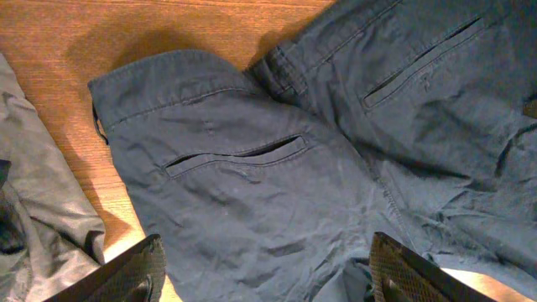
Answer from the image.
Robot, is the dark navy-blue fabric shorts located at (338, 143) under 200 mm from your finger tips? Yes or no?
yes
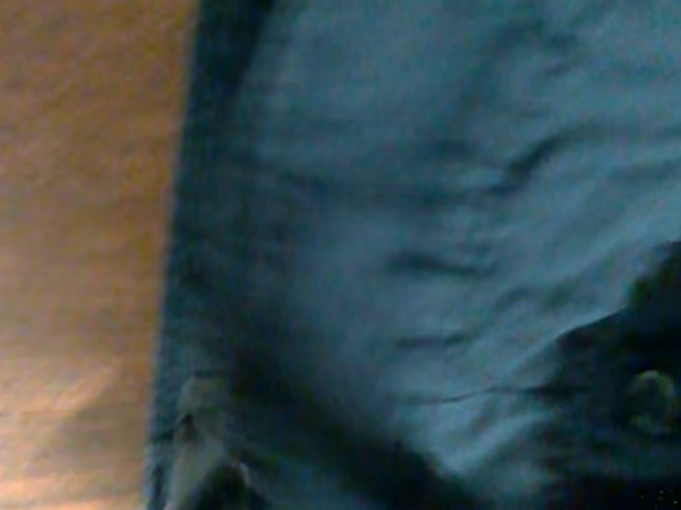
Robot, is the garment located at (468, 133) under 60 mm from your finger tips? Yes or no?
no
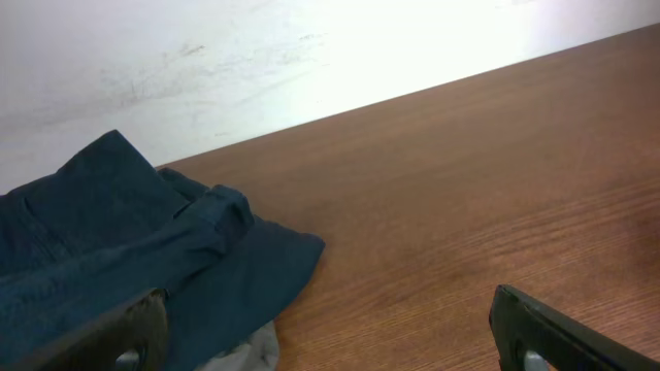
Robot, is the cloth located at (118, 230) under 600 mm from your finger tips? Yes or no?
yes
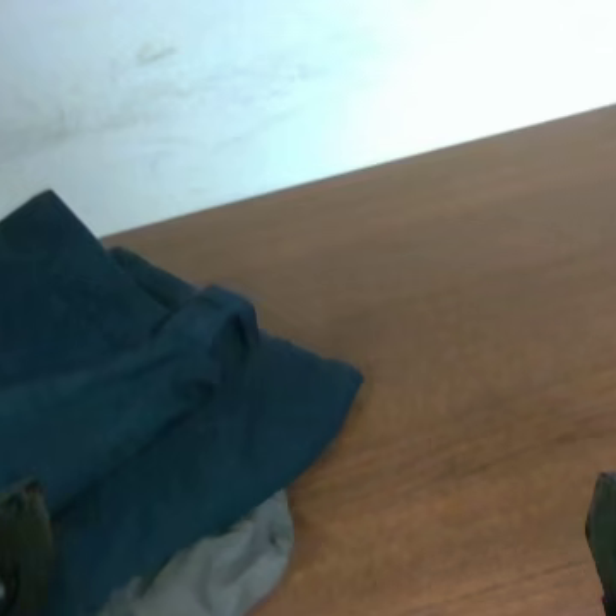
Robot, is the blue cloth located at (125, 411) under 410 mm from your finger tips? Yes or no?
yes
